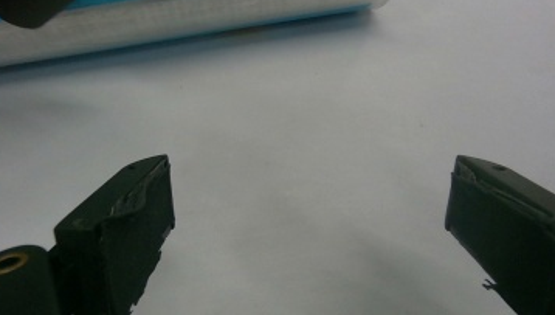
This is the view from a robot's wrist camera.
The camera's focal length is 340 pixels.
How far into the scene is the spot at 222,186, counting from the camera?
Roughly 5.5 inches.

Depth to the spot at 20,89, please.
Roughly 6.6 inches.

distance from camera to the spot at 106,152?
Roughly 5.8 inches.

